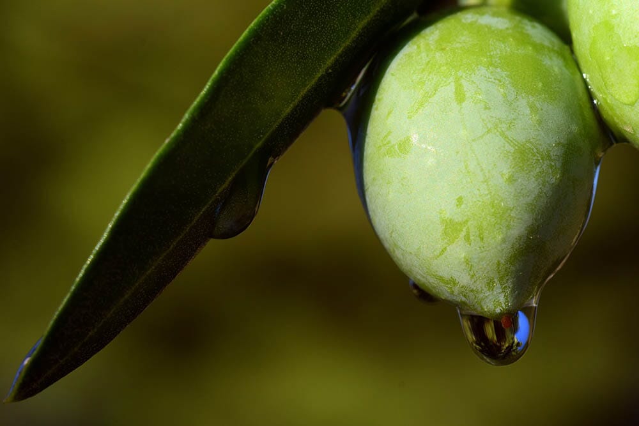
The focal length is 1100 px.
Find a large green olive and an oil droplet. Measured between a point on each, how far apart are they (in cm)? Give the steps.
Large green olive: pixel (478, 158), depth ≈ 6.9 cm
Oil droplet: pixel (241, 198), depth ≈ 7.4 cm
Offset across the image ≈ 1.5 cm
Depth offset = 7.4 − 6.9 = 0.5 cm
Total distance = √(offset across the image² + depth offset²) = √(1.5² + 0.5²) = 1.6 cm
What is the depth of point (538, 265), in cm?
7.2
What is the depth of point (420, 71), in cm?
7.2
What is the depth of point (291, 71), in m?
0.071
